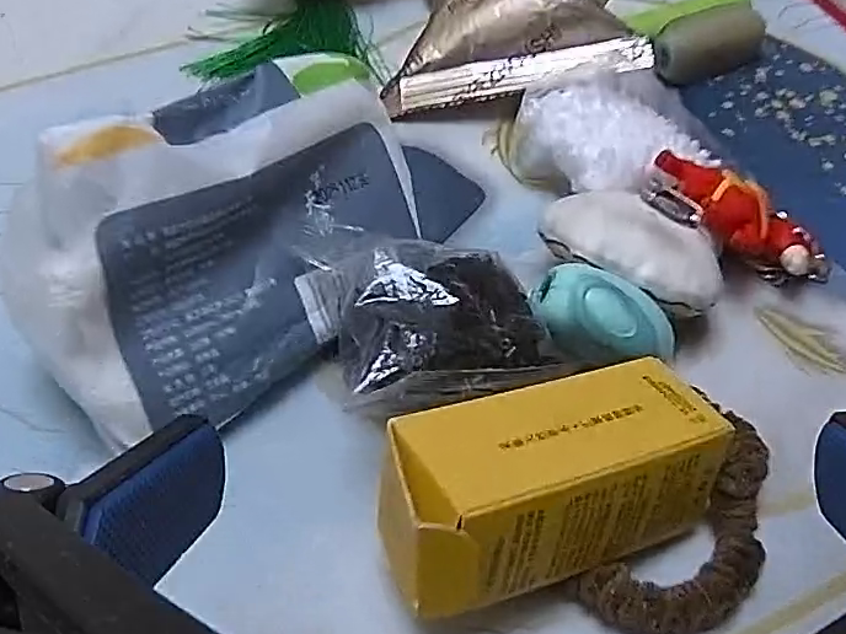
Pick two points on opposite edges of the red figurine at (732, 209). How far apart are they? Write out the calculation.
Real span ≈ 5.6 cm
Edges: (668, 151), (808, 277)
Span in pixels = √((808 - 668)² + (277 - 151)²) = 188 px
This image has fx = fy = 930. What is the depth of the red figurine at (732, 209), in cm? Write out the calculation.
Depth = focal length × real span / span in pixels = 930 × 5.6 / 188 = 27.7 cm
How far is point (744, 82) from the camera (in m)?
0.36
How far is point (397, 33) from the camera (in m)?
0.37
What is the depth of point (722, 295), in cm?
27.3
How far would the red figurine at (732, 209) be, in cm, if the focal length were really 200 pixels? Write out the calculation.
Depth = focal length × real span / span in pixels = 200 × 5.6 / 188 = 6.0 cm
